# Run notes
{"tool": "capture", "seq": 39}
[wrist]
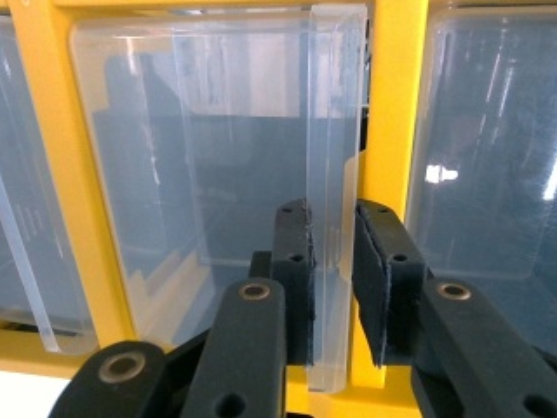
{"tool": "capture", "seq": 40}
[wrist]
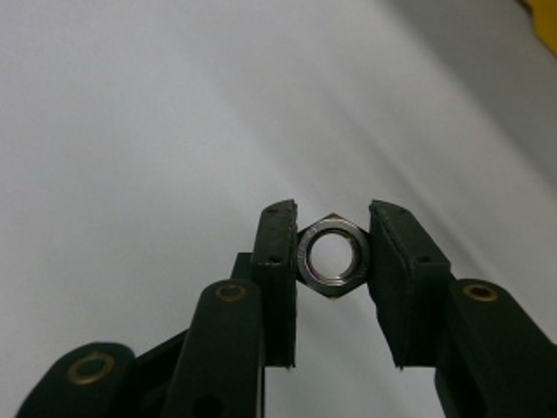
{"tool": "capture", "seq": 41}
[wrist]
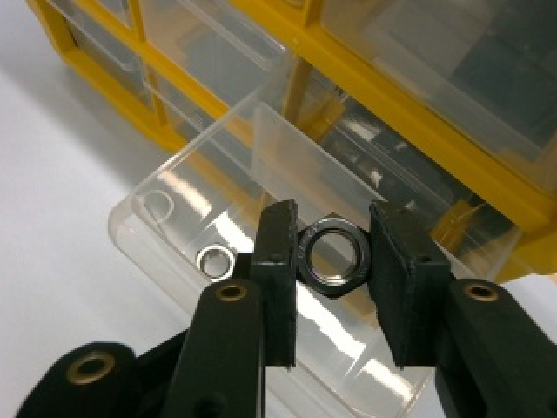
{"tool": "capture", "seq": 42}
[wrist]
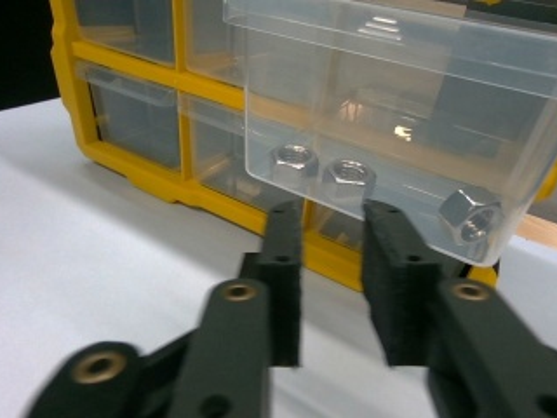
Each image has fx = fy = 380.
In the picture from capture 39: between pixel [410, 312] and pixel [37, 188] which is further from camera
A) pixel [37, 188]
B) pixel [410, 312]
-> A) pixel [37, 188]
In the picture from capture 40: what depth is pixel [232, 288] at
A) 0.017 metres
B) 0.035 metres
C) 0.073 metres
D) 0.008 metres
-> C) 0.073 metres
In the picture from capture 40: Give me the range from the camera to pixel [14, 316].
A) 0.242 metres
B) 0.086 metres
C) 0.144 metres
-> C) 0.144 metres
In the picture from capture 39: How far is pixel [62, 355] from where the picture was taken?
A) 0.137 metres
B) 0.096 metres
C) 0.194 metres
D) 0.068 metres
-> A) 0.137 metres
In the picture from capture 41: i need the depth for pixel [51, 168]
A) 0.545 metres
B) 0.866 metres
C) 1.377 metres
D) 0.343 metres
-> D) 0.343 metres
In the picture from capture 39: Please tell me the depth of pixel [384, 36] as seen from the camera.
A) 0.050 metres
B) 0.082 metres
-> B) 0.082 metres
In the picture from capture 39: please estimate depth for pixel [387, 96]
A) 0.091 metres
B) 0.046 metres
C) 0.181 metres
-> A) 0.091 metres
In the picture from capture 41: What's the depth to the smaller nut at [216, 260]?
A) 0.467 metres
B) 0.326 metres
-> B) 0.326 metres
